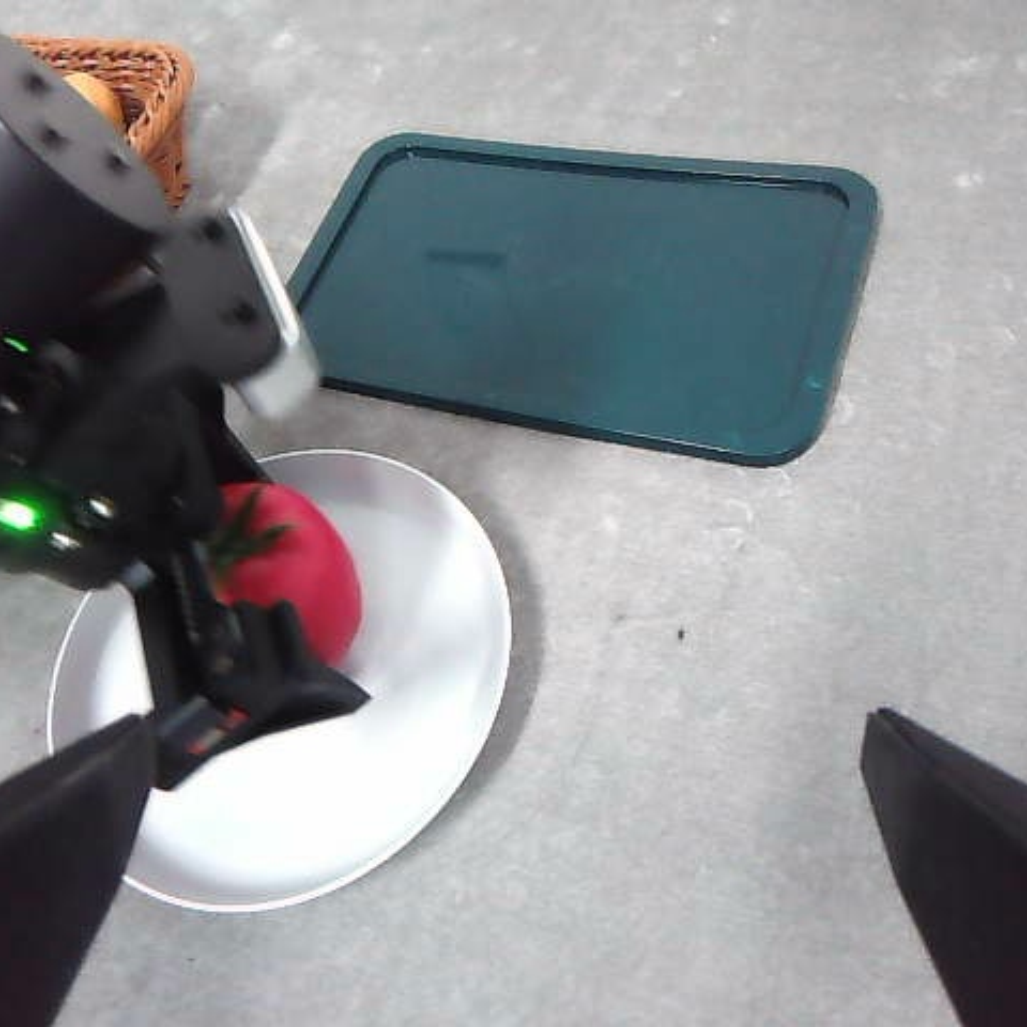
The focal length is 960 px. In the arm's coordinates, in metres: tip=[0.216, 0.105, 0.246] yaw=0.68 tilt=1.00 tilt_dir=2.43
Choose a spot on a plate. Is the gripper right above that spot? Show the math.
Plate: pixel (307, 807)
Where the gripper would land: (691, 1001)
Error right in the image ≈ -0.131 m
Error up in the image ≈ 0.066 m
Image right, in the arm's axes = (cos(yaw), sin(yaw)) = (cos(0.68), sin(0.68)) = (0.778, 0.629)
Image up, in the arm's axes = (-sin(yaw), cos(yaw)) = (-0.629, 0.778)
Move = error right * image right + error up * image up = -0.131 * (0.778, 0.629) + 0.066 * (-0.629, 0.778) = (-0.143, -0.031) m
New position = tip + move = (0.216, 0.105) + (-0.143, -0.031) = (0.073, 0.074) m
Length of the move = sqrt((-0.143)^2 + (-0.031)^2) = 0.146 m
Lined up (within 0.02 m)? 0.146 >= 0.02, so no
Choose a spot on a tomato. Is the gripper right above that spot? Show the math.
Tomato: pixel (279, 550)
Where the gripper would land: (691, 1001)
Error right in the image ≈ -0.114 m
Error up in the image ≈ 0.125 m
Image right, in the arm's axes = (cos(yaw), sin(yaw)) = (cos(0.68), sin(0.68)) = (0.778, 0.629)
Image up, in the arm's axes = (-sin(yaw), cos(yaw)) = (-0.629, 0.778)
Move = error right * image right + error up * image up = -0.114 * (0.778, 0.629) + 0.125 * (-0.629, 0.778) = (-0.167, 0.026) m
New position = tip + move = (0.216, 0.105) + (-0.167, 0.026) = (0.049, 0.131) m
Length of the move = sqrt((-0.167)^2 + 0.026^2) = 0.169 m
Lined up (within 0.02 m)? 0.169 >= 0.02, so no
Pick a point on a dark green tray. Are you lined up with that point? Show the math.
Dark green tray: pixel (621, 298)
Where the gripper would land: (691, 1001)
Error right in the image ≈ 0.001 m
Error up in the image ≈ 0.289 m
Image right, in the arm's axes = (cos(yaw), sin(yaw)) = (cos(0.68), sin(0.68)) = (0.778, 0.629)
Image up, in the arm's axes = (-sin(yaw), cos(yaw)) = (-0.629, 0.778)
Move = error right * image right + error up * image up = 0.001 * (0.778, 0.629) + 0.289 * (-0.629, 0.778) = (-0.181, 0.225) m
New position = tip + move = (0.216, 0.105) + (-0.181, 0.225) = (0.035, 0.330) m
Length of the move = sqrt((-0.181)^2 + 0.225^2) = 0.289 m
Lined up (within 0.02 m)? 0.289 >= 0.02, so no
